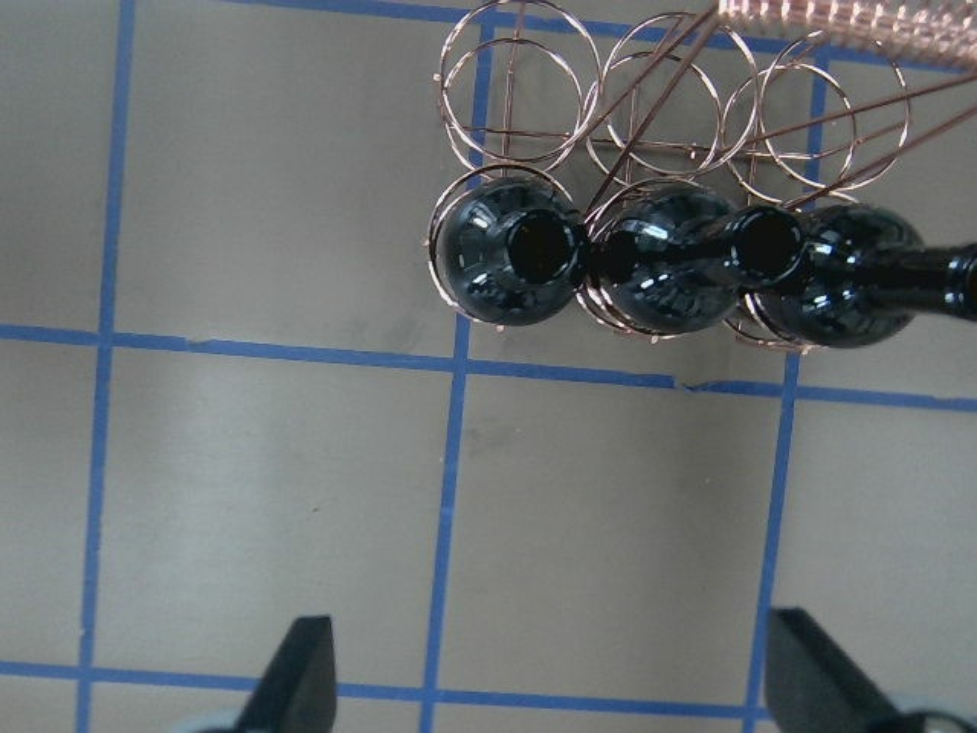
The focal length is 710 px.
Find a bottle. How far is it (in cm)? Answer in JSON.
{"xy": [870, 274], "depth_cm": 32.0}
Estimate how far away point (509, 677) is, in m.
0.51
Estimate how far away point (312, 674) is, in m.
0.13
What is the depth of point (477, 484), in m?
0.50
